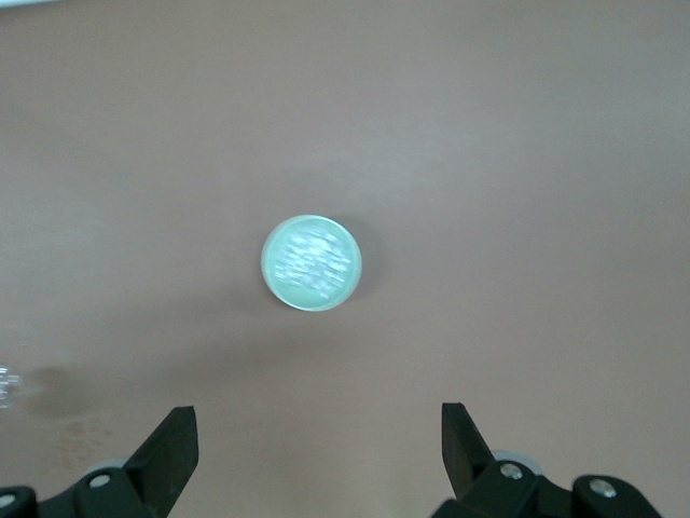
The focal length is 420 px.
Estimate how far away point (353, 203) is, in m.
0.63
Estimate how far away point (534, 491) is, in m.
0.10
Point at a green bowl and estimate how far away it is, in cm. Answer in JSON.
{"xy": [309, 256], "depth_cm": 61.3}
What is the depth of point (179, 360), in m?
0.65
